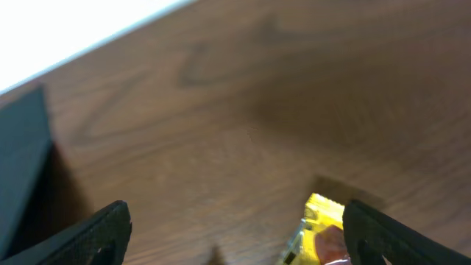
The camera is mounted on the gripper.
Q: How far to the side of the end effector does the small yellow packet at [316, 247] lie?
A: 5.5 centimetres to the right
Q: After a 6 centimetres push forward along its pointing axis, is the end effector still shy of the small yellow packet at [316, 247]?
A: no
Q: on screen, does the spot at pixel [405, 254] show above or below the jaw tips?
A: below
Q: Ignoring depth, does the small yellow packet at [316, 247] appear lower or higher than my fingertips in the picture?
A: lower
